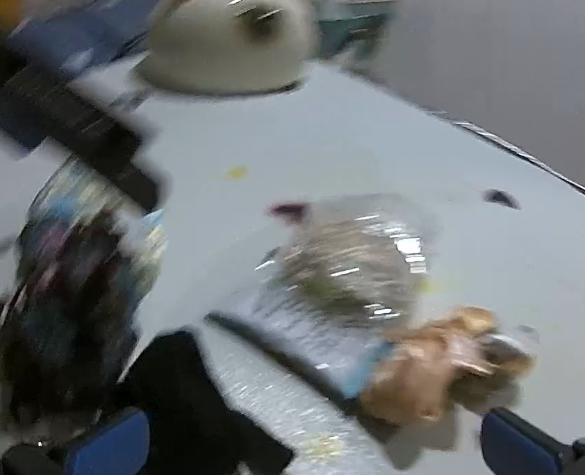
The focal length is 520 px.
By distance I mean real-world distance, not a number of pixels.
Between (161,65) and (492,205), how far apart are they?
349 mm

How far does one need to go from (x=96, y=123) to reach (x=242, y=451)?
0.479ft

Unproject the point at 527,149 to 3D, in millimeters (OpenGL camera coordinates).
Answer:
(540, 213, -1102)

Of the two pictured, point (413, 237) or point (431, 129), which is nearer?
point (413, 237)

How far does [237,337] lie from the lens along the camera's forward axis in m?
0.28

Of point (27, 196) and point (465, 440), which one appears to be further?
point (27, 196)

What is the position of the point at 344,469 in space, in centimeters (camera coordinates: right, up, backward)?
(2.4, -11.0, -22.9)

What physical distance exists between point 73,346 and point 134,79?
38.7 cm

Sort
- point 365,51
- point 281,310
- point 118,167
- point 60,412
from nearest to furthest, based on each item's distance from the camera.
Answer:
point 118,167
point 60,412
point 281,310
point 365,51

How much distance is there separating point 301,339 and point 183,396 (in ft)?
0.28

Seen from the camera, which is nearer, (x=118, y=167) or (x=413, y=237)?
(x=118, y=167)

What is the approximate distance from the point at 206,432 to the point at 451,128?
45.5cm

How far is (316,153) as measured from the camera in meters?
0.46

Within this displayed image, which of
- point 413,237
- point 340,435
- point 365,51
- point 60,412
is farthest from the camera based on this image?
point 365,51

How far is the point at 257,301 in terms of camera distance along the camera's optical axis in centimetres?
29.4

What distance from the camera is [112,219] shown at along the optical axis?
246 millimetres

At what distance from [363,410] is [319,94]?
0.39 metres

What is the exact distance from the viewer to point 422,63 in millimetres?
1179

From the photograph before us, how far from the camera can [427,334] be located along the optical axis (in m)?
0.26

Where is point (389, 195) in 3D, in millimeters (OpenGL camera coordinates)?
(79, 35, -421)

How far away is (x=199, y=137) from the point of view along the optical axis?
44.6cm

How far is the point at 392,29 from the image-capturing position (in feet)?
3.89

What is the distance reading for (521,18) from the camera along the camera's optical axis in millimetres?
987
